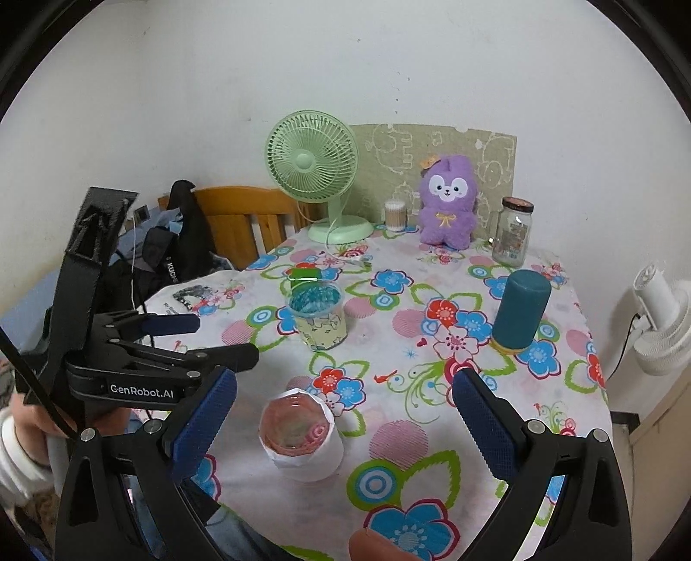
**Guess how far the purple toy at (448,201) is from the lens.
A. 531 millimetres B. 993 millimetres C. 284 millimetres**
A. 531 millimetres

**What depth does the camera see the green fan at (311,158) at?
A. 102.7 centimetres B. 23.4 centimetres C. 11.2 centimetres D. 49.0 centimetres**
D. 49.0 centimetres

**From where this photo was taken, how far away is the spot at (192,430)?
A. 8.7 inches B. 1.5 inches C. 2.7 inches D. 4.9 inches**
C. 2.7 inches

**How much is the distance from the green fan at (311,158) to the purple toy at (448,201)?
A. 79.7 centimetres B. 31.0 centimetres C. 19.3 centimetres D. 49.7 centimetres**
B. 31.0 centimetres

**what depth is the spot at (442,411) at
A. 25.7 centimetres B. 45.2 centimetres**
A. 25.7 centimetres

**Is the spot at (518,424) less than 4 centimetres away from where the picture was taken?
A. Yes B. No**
B. No

